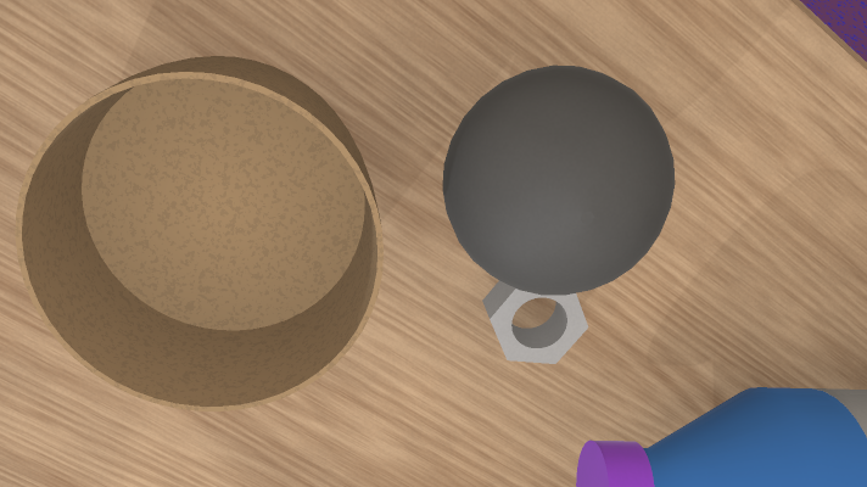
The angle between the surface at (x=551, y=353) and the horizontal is 1 deg.
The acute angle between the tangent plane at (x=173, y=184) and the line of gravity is 90 deg.
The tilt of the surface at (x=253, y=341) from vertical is 5 deg.
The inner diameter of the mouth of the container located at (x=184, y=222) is 8 centimeters.
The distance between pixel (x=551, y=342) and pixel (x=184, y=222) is 11 centimeters.
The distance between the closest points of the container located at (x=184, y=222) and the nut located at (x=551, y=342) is 4 centimeters.
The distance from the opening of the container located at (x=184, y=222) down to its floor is 4 centimeters.
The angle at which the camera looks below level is 69 deg.
